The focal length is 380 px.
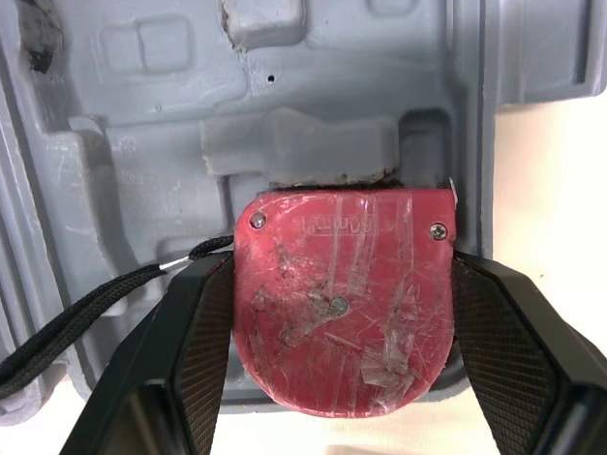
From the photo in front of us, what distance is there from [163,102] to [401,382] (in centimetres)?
9.5

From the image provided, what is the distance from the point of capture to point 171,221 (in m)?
0.107

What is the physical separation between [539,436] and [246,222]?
0.243 feet

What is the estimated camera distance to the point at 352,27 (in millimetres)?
93

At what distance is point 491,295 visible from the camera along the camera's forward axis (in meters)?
0.077

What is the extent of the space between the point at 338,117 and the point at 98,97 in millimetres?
65

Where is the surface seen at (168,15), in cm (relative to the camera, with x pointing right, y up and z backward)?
(-3.5, 5.5, -9.6)

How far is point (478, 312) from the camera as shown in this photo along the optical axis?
0.083 m

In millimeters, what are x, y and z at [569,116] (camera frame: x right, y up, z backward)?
(74, 31, -103)

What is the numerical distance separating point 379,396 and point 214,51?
97 mm

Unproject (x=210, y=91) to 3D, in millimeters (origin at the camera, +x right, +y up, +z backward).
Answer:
(-25, 36, -99)

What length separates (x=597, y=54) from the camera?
0.082 metres

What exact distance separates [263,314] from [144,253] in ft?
0.139

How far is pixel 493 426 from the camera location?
0.077m

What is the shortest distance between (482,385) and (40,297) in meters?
0.121

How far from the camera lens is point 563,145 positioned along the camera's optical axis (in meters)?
0.104

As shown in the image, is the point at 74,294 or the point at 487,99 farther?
the point at 74,294

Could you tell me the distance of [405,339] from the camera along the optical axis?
0.301 ft

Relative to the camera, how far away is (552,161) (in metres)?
0.105
